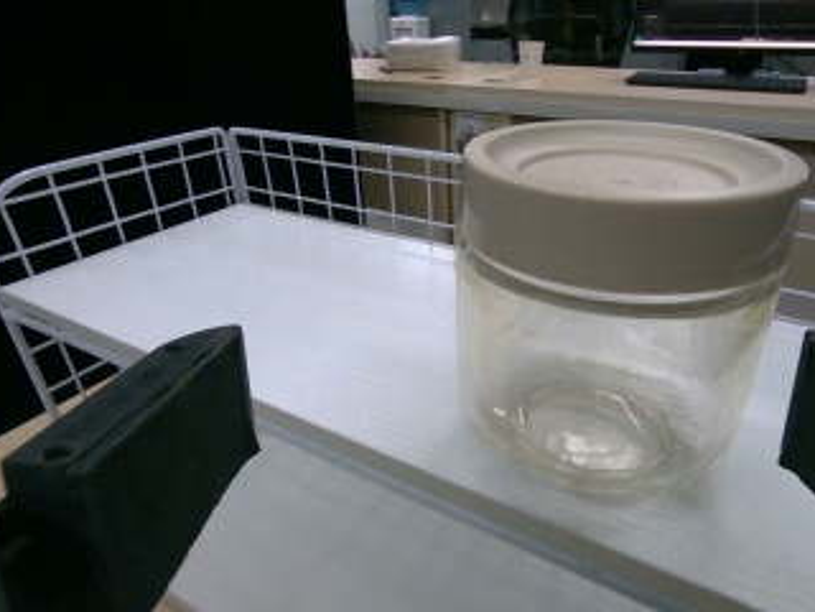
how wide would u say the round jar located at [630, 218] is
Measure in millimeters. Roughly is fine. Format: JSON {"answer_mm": 76}
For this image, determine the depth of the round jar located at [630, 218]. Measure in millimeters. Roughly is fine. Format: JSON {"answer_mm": 105}
